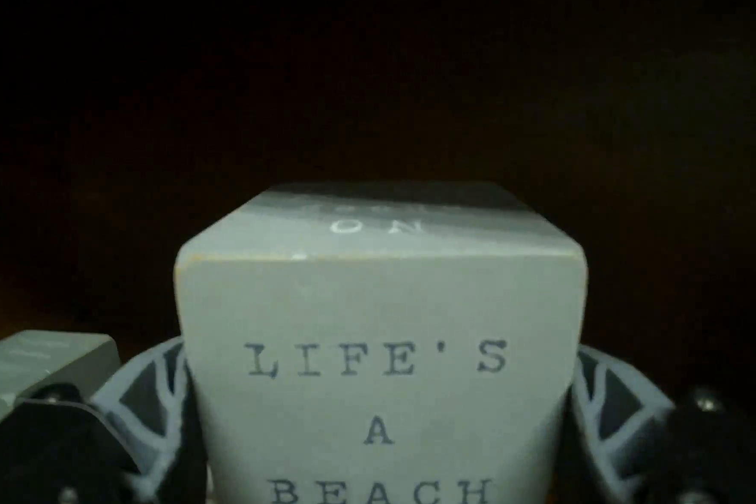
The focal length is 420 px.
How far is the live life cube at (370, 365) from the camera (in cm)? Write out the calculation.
Physical size ≈ 7.9 cm
Endpoints: (190, 367), (574, 363)
Size in pixels = √((574 - 190)² + (367 - 363)²) = 384 px
Distance from the camera = focal length · physical size / size in pixels = 420 · 7.9 / 384 = 8.6 cm
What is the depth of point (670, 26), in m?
0.208
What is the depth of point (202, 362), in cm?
8.3
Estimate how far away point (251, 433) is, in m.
0.086
